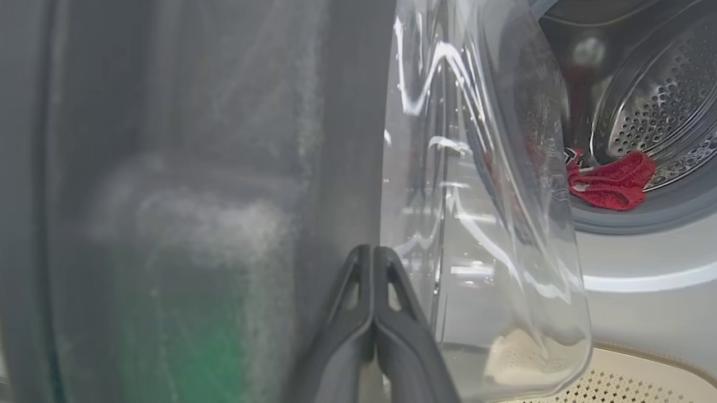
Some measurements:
> For this image, determine the depth of the point at (640, 267). Roughly is fine.
490mm.
> In this picture, how far from the camera is the point at (565, 41)? Roughly is fine.
688mm from the camera.
> Could you check which is nearer to the camera, the point at (680, 370) or the point at (571, 45)?
Closer: the point at (680, 370)
> Verify: the point at (661, 34) has smaller depth from the camera than the point at (698, 272). Reply YES or NO.
NO
> What distance separates the point at (571, 45) from the point at (565, 41)? Roughly is fine.
12mm or so.
> How far do you reckon the point at (640, 267) is from the point at (680, 370)? Roughly is fine.
About 136mm.
> Between the point at (698, 272) and the point at (661, 34), what's the distance? Roughly is fine.
I'd say 381mm.
> Guess how far the point at (626, 357) is from the lens. Roughly is fine.
Estimated at 515mm.
